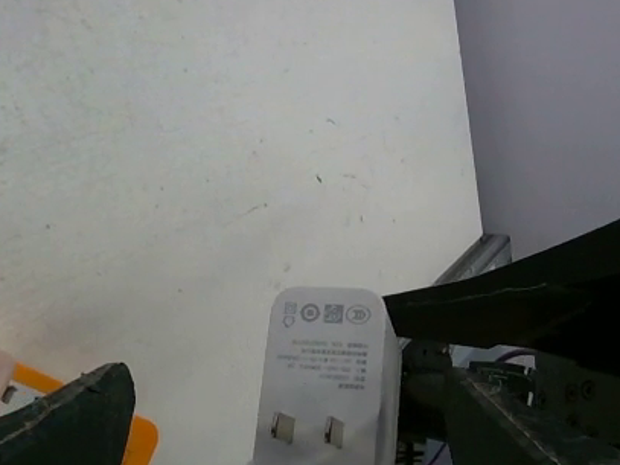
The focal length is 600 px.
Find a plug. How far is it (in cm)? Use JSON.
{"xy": [326, 352], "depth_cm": 15.7}
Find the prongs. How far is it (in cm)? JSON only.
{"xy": [335, 433], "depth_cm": 15.0}
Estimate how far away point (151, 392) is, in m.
0.339
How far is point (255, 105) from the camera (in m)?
0.385
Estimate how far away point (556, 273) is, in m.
0.172
